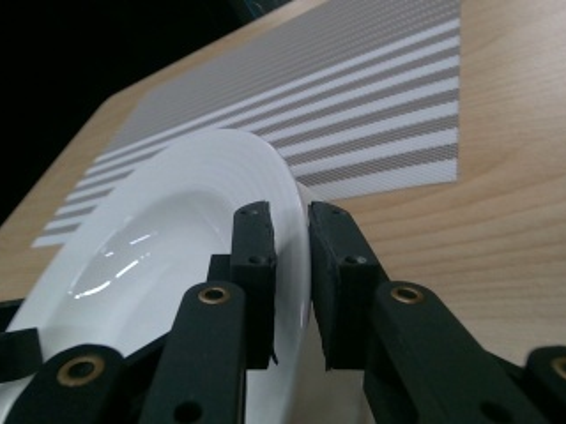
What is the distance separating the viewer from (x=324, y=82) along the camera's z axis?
312mm

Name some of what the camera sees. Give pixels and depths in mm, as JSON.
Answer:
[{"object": "placemat", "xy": [361, 115], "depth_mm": 256}]

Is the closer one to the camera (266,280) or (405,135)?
(266,280)

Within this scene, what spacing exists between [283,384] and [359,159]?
0.555 ft

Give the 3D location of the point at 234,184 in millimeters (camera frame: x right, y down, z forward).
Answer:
(-21, -12, 162)

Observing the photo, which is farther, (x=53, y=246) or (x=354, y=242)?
(x=53, y=246)

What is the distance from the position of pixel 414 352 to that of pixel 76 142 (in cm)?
70.4

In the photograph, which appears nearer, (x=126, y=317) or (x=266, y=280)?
(x=266, y=280)

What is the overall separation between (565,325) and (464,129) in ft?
0.356

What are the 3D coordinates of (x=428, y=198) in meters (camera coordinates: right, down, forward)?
(0.069, -0.006, 0.187)

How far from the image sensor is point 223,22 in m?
1.508

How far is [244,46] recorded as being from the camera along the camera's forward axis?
48.0 centimetres

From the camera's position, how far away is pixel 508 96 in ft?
0.663

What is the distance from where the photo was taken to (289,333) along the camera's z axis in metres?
0.086

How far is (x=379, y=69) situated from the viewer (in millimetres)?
281

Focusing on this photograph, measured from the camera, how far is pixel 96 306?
20.9 centimetres

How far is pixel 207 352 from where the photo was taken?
0.055 meters

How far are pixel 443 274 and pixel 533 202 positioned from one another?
46 mm
